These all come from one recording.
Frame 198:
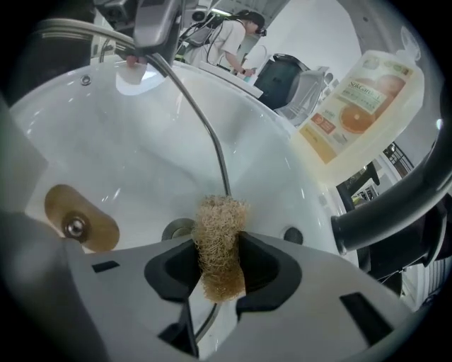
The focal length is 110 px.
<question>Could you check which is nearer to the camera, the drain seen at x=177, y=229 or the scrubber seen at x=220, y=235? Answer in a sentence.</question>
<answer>The scrubber is nearer.</answer>
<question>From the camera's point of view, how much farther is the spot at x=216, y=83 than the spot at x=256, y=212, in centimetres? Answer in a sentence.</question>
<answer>The spot at x=216, y=83 is farther by 6.1 cm.</answer>
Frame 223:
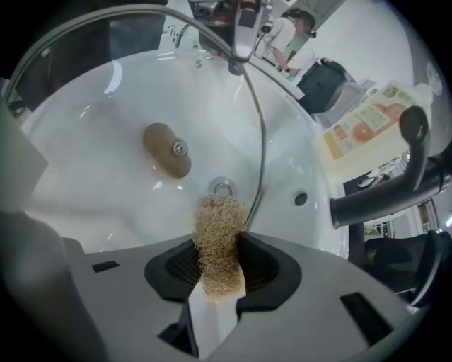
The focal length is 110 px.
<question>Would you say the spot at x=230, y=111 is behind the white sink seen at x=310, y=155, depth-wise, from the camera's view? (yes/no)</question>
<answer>Yes.</answer>
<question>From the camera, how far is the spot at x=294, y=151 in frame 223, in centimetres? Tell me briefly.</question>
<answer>Somewhere near 18.8 cm.</answer>
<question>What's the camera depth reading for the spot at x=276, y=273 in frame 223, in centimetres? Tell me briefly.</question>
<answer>Depth: 4.5 cm.</answer>
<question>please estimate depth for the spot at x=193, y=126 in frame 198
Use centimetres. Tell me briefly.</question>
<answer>21.6 cm from the camera.</answer>
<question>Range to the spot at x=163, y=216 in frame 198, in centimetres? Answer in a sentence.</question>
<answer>The spot at x=163, y=216 in frame 198 sits about 12.4 cm away.</answer>
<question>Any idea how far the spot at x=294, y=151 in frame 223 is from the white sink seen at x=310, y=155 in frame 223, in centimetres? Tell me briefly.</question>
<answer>Roughly 3.9 cm.</answer>
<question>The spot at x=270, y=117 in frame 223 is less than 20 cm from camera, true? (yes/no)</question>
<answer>No.</answer>
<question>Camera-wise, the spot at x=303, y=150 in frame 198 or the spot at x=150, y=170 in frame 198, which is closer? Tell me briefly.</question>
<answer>the spot at x=303, y=150 in frame 198</answer>
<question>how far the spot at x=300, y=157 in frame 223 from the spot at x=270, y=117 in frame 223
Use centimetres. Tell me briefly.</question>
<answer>Roughly 16.9 cm in a straight line.</answer>
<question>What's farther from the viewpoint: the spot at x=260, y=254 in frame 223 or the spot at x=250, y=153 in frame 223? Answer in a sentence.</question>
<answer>The spot at x=250, y=153 in frame 223 is farther.</answer>
